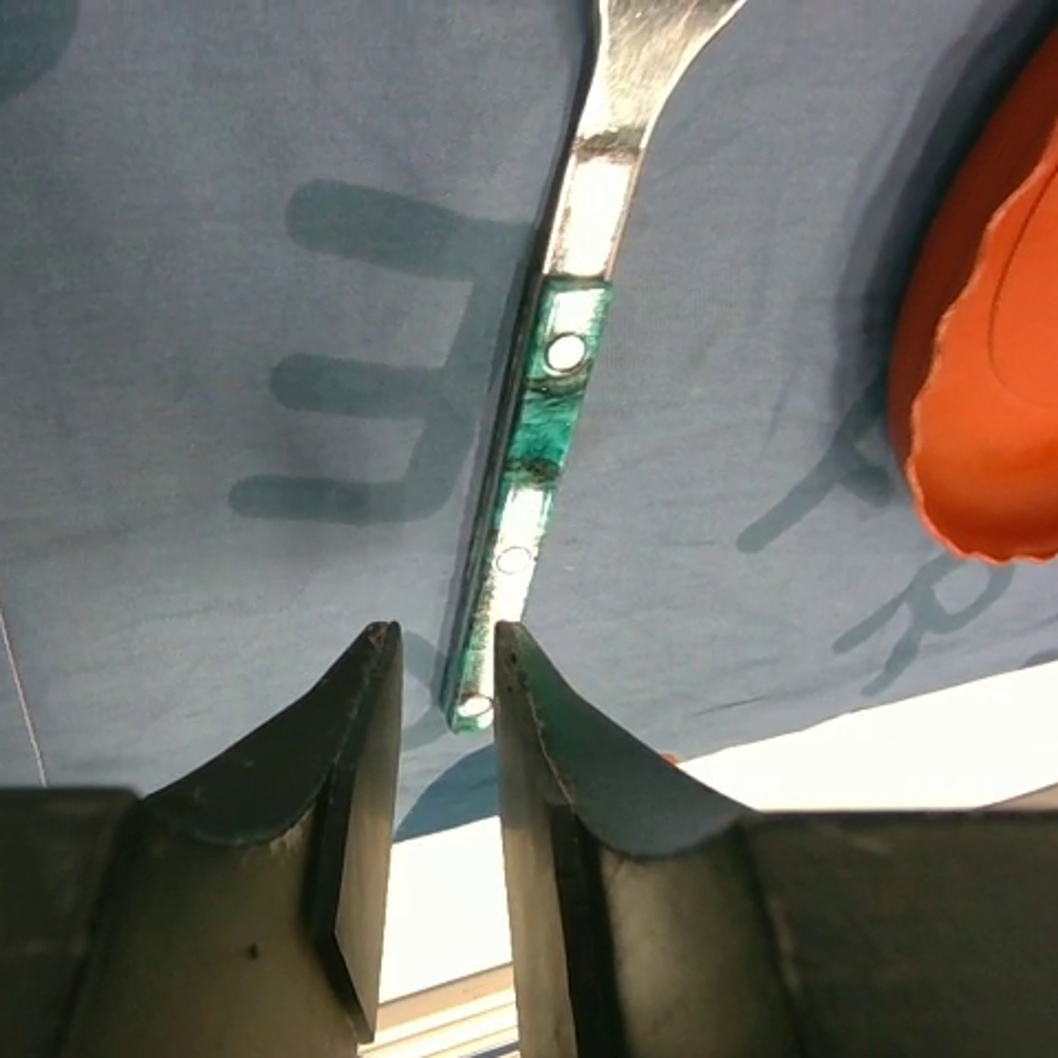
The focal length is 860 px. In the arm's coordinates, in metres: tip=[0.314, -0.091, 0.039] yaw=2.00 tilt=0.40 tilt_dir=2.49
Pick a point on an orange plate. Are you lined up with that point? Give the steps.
Orange plate: at (1012, 358)
Where the gripper would land: (403, 558)
Offset right in the picture ≈ 0.139 m
Offset up in the picture ≈ 0.019 m
Picture right, in the arm's axes = (cos(yaw), sin(yaw)) = (cos(2.00), sin(2.00)) = (-0.416, 0.909)
Picture up, in the arm's axes = (-sin(yaw), cos(yaw)) = (-0.909, -0.416)
Move = offset right × picture right + offset up × picture up = 0.139 × (-0.416, 0.909) + 0.019 × (-0.909, -0.416) = (-0.075, 0.118) m
Goal = tip + move = (0.314, -0.091) + (-0.075, 0.118) = (0.239, 0.027) m
Length of the move = √((-0.075)² + 0.118²) = 0.140 m
Lined up (within 0.02 m)? 0.140 ≥ 0.02, so no
